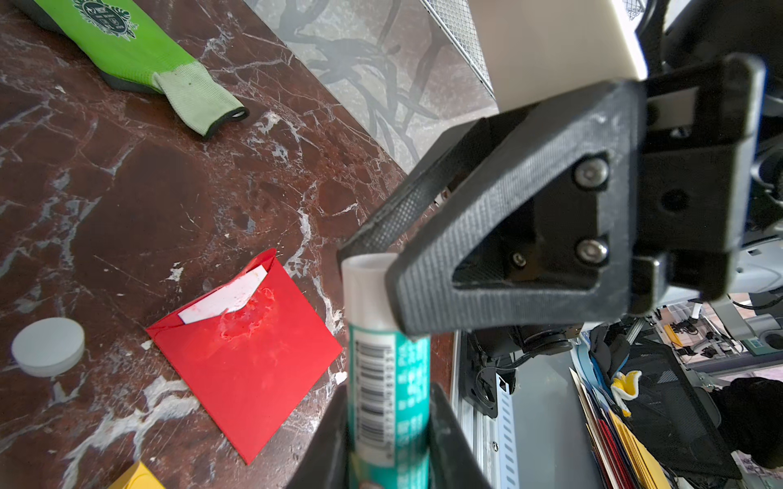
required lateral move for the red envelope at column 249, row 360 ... Left
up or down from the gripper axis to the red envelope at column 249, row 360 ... Down
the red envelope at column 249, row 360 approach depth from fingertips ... 9 cm
